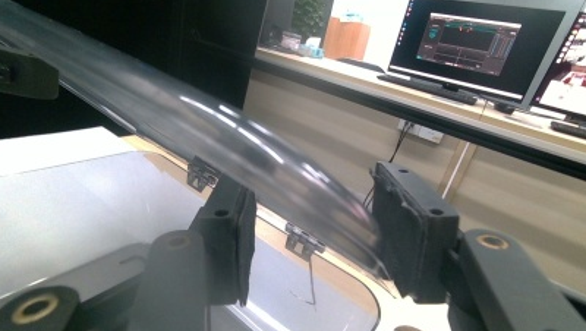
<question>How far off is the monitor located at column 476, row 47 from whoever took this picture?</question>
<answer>140 centimeters</answer>
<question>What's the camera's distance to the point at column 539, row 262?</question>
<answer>118 centimeters</answer>
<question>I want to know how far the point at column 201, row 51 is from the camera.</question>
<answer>135 centimeters</answer>
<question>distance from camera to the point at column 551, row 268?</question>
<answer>117 centimeters</answer>
